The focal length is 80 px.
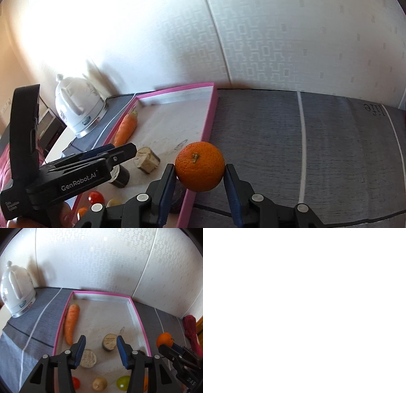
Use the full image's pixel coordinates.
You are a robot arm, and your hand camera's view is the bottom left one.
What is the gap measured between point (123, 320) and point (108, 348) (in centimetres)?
10.2

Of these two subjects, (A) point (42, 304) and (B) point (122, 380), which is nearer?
(B) point (122, 380)

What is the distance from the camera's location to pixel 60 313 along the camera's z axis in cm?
19.3

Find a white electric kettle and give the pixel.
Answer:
(16, 291)

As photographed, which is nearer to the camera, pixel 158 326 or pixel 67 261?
pixel 67 261

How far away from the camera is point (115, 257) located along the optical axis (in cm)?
17.0

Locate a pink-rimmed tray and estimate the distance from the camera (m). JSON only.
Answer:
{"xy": [114, 316], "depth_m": 0.213}

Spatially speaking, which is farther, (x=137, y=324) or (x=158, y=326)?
(x=158, y=326)

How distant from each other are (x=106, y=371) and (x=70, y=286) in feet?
0.937

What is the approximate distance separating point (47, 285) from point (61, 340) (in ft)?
0.850

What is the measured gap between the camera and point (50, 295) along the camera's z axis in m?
0.233

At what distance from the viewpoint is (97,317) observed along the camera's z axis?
203 mm

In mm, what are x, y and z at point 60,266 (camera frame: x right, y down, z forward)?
(-137, -169, 196)

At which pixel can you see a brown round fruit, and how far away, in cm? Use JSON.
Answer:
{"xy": [99, 383], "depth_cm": 9.4}

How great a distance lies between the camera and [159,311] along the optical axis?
27.3cm

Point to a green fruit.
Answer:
[122, 384]

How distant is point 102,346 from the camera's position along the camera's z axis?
14.9 cm

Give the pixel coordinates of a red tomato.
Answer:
(76,382)

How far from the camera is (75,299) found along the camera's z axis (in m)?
0.231

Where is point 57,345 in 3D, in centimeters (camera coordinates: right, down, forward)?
(-8.2, 5.5, 12.5)

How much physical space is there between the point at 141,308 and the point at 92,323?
190 millimetres

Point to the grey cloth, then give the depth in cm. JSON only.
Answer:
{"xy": [42, 317], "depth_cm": 17.3}

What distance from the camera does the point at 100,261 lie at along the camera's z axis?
18.4 centimetres
